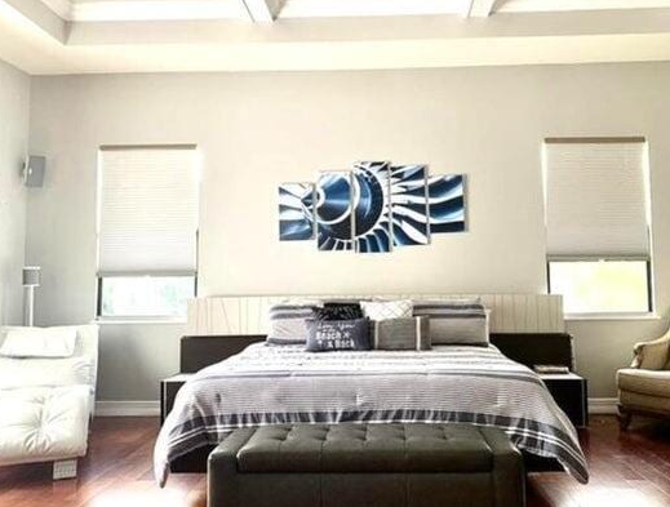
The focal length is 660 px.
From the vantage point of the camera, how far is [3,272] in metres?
5.48

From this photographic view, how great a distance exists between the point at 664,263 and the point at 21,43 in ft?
18.0

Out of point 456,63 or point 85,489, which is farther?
point 456,63

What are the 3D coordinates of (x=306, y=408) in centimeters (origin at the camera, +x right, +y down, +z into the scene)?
(-14, 78, 335)

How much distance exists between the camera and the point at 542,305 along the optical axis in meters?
5.40

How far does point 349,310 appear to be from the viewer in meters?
4.89

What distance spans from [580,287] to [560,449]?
277cm

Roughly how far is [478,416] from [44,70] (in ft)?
15.5

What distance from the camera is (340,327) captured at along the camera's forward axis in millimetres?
4594

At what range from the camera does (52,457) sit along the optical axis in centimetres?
373

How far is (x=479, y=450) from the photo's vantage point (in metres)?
2.67

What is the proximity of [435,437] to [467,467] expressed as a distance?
223 mm

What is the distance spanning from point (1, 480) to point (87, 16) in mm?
3429

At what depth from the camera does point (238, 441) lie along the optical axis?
9.46 ft

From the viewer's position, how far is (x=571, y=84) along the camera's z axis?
5608mm

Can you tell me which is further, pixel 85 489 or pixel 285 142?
pixel 285 142

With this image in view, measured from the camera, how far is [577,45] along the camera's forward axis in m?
5.19

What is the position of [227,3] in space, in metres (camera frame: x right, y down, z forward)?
(-0.82, -1.92, 5.04)

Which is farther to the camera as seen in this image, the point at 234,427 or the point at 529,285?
the point at 529,285

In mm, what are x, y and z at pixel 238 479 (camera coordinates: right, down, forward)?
(-392, 916, 2693)

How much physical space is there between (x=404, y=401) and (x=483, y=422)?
1.32 feet
